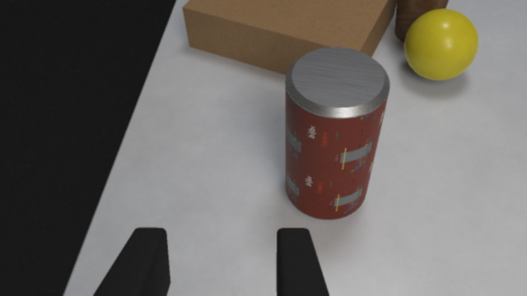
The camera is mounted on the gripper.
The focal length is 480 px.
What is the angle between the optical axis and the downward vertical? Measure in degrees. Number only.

40

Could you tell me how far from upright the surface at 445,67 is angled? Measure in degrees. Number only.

1

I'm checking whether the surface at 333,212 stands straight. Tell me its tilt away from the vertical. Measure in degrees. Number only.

0

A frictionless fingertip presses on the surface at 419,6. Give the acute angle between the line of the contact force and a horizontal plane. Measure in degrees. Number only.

2

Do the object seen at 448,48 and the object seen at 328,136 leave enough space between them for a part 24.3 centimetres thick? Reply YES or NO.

NO.

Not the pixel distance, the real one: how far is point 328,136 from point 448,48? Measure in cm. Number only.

19.6

